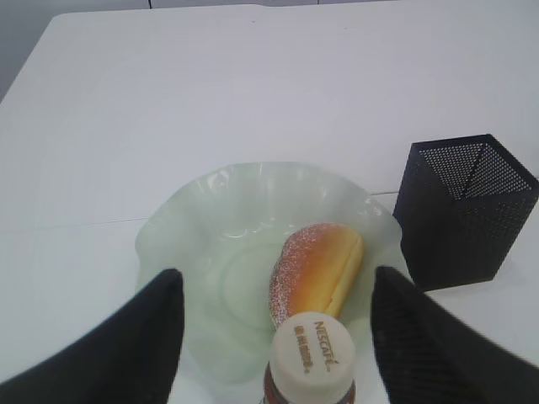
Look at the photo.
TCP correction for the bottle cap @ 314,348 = 1 cm right, 4 cm down
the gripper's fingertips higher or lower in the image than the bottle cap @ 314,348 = higher
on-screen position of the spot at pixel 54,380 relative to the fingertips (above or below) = below
